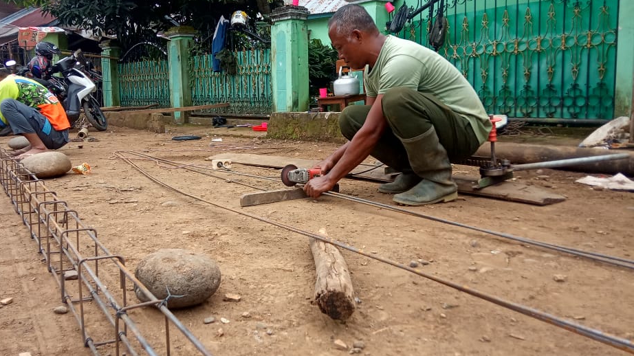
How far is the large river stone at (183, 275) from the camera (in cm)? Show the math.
Edge pixels: (135, 276), (221, 276)
True size ≈ 29.2 cm
Size in pixels = 221 − 135 = 86 px
Focal length ≈ 530 px
Distance from the camera = focal length × true size ÷ size in pixels = 530 × 29.2 ÷ 86 = 180.0 cm
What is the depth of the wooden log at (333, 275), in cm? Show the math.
Edge pixels: (330, 244), (336, 319)
True size ≈ 23.6 cm
Size in pixels = √((336 − 330)² + (319 − 244)²) = 75 px
Distance from the camera = focal length × true size ÷ size in pixels = 530 × 23.6 ÷ 75 = 166.8 cm
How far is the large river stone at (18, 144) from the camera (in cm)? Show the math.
Edge pixels: (8, 146), (27, 140)
True size ≈ 23.9 cm
Size in pixels = √((27 − 8)² + (146 − 140)²) = 20 px
Distance from the camera = focal length × true size ÷ size in pixels = 530 × 23.9 ÷ 20 = 633.4 cm
